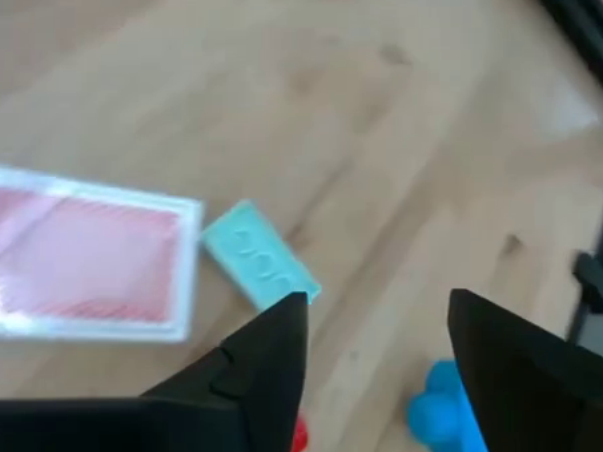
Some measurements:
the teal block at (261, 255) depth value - 22.7 centimeters
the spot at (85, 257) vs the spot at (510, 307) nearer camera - the spot at (85, 257)
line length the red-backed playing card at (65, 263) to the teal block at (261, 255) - 8.7 centimeters
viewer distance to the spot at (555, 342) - 7.1 centimeters
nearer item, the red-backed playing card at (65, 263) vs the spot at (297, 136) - the red-backed playing card at (65, 263)
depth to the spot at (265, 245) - 22.9 centimeters
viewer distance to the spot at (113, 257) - 19.2 centimeters
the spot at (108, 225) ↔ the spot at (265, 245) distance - 7.5 centimeters
